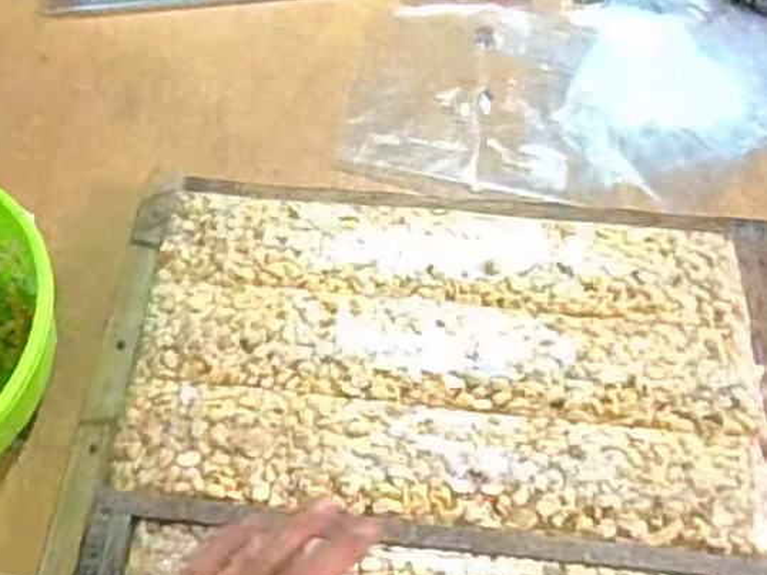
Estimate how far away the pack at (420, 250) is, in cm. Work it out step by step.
Opposite edges: (166, 236), (739, 283)
True size ≈ 37.0 cm
Size in pixels = sqrt((739 - 166)^2 + (283 - 236)^2) = 575 px
Focal length ≈ 820 px
Depth = focal length * true size / size in pixels = 820 * 37.0 / 575 = 52.8 cm
